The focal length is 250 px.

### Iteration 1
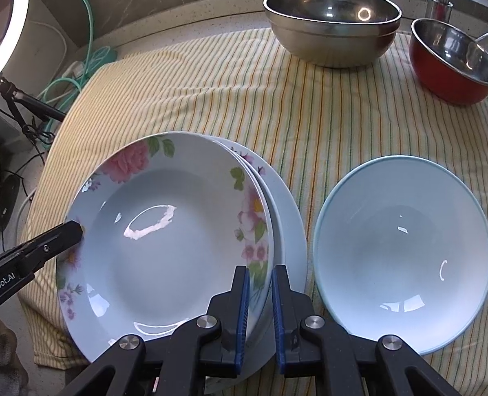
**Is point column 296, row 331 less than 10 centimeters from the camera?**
Yes

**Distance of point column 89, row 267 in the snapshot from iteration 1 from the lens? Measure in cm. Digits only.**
17.3

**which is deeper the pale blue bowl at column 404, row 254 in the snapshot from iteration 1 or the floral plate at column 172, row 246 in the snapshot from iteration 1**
floral plate


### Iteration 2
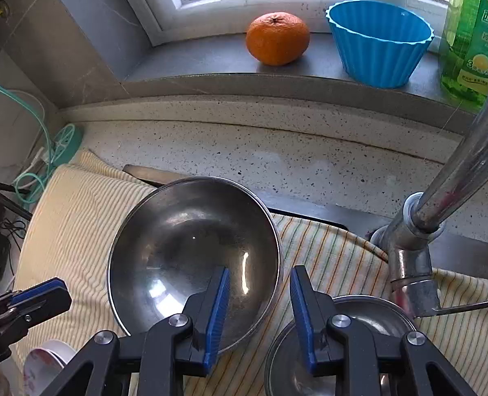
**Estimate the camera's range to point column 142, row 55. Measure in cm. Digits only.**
39.2

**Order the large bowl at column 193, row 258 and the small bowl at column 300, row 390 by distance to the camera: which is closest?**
small bowl

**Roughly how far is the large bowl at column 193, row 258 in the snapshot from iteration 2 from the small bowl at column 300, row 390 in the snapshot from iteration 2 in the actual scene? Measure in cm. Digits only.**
13.8

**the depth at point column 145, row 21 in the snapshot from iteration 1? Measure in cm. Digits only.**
43.1

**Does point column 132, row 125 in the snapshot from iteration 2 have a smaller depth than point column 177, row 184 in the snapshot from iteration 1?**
No

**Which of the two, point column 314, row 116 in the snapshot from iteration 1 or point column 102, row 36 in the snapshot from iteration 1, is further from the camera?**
point column 102, row 36 in the snapshot from iteration 1

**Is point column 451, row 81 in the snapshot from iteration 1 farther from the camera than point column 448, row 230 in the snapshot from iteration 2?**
No

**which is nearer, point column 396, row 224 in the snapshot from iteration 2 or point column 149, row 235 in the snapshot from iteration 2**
point column 396, row 224 in the snapshot from iteration 2

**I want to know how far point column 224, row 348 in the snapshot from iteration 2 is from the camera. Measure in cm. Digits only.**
14.6

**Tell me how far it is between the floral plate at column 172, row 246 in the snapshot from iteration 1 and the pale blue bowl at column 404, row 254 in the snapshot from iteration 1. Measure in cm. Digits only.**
15.9

